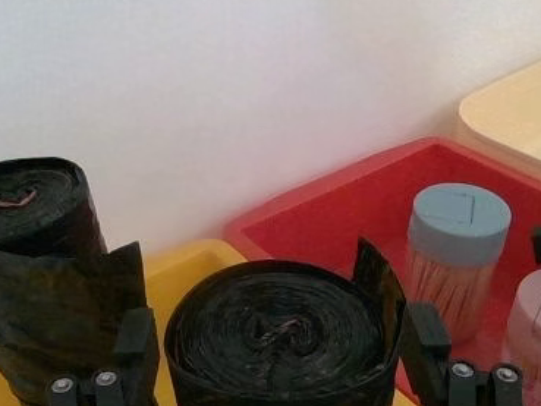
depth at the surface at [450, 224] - 294mm
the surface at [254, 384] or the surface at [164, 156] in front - The surface at [254, 384]
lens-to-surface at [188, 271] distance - 300mm
